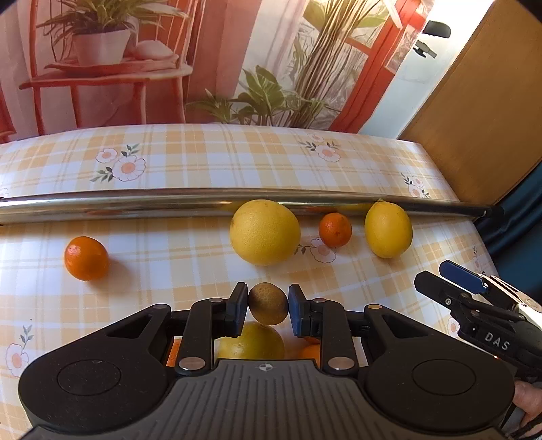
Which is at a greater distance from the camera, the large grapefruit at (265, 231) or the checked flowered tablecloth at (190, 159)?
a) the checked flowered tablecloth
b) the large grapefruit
a
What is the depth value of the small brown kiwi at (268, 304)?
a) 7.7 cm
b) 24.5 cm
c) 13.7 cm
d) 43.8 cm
c
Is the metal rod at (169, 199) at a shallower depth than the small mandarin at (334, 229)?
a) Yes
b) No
a
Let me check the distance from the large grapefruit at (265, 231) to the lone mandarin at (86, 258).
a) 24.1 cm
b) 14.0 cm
b
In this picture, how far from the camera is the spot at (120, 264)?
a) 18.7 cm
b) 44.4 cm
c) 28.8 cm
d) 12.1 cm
a
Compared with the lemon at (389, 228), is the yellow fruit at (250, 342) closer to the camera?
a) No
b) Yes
b
